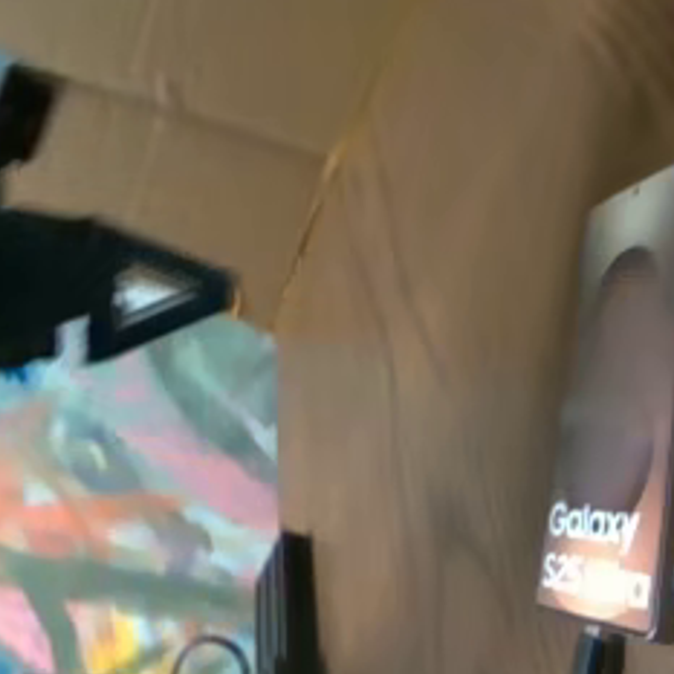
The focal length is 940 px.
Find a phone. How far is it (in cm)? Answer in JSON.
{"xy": [617, 536], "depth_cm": 30.4}
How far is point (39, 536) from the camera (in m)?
1.189
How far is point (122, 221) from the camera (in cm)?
95.7
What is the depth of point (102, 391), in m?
1.080
